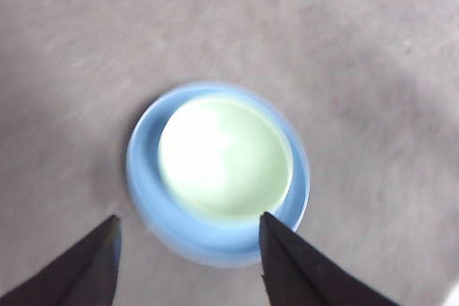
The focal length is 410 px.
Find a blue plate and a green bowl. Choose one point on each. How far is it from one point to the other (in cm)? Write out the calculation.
Blue plate: at (209, 243), depth ≈ 41.5 cm
Green bowl: at (225, 158), depth ≈ 46.3 cm
Gap across the image ≈ 8.5 cm
Depth gap = 46.3 − 41.5 = 4.8 cm
Distance = √(gap across the image² + depth gap²) = √(8.5² + 4.8²) = 9.8 cm
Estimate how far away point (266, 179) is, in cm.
43.8
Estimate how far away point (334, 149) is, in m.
0.51
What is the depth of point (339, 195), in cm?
48.6
